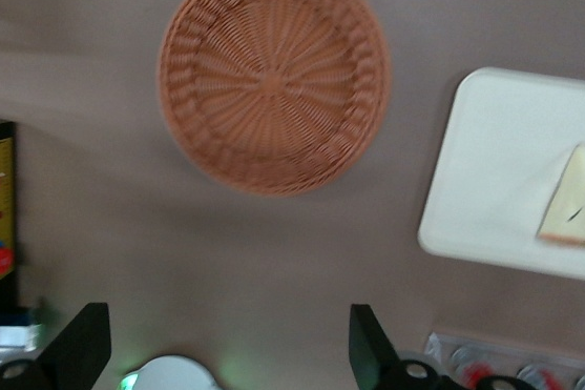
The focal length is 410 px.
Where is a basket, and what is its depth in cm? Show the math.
Position in the image: (275, 67)
Edge pixels: (170, 23), (378, 127)
Span in pixels = √((378 − 170)² + (127 − 23)²) = 233 px
Actual span ≈ 28.9 cm
Depth = focal length × actual span / span in pixels = 410 × 28.9 / 233 = 50.9 cm
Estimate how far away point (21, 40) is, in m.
0.585
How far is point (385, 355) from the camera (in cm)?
11.4
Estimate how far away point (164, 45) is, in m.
0.510
